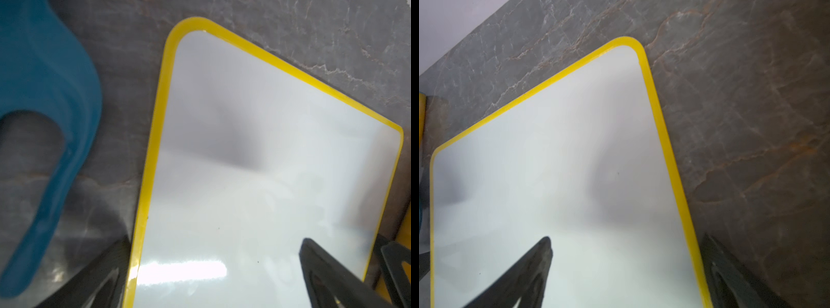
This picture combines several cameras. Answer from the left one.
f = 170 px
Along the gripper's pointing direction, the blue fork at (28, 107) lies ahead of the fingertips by 6 mm.
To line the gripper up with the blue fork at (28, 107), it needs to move 71 mm to the left.
